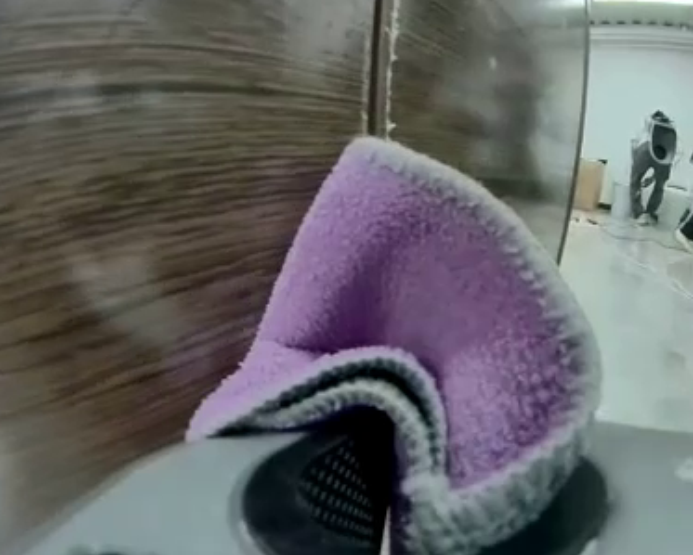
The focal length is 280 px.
nearest pick (point (591,106), point (627,104)) = Point (627,104)
line length point (617,166) to point (651,231) = 1.84 m
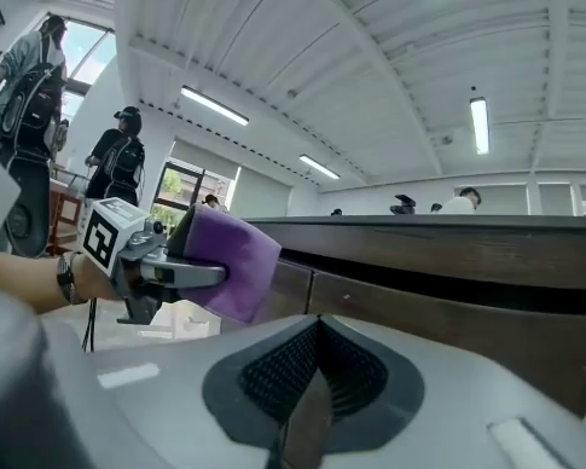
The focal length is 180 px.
nearest pick (the cloth at (221,260), point (187,74)) = The cloth at (221,260)
line length point (295,204) to point (154,185) = 3.83 m
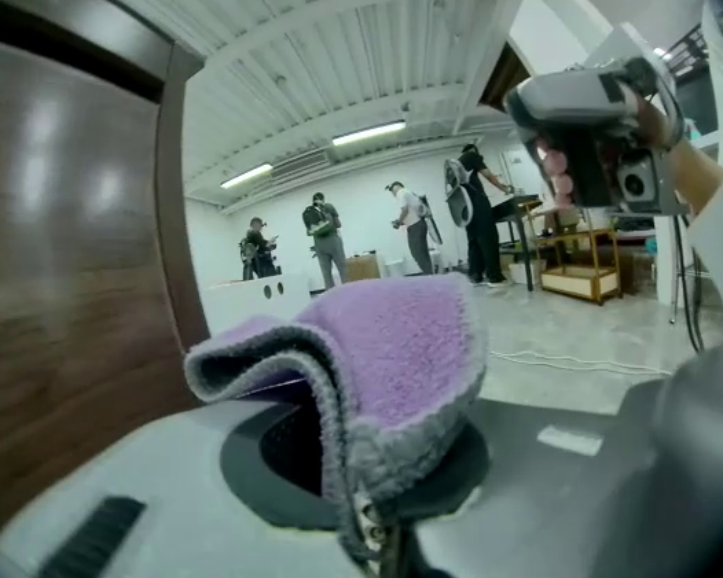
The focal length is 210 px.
nearest pick (point (287,210), point (520,319)) = Point (520,319)
line length point (437,95) to point (496,126) = 1.85 m
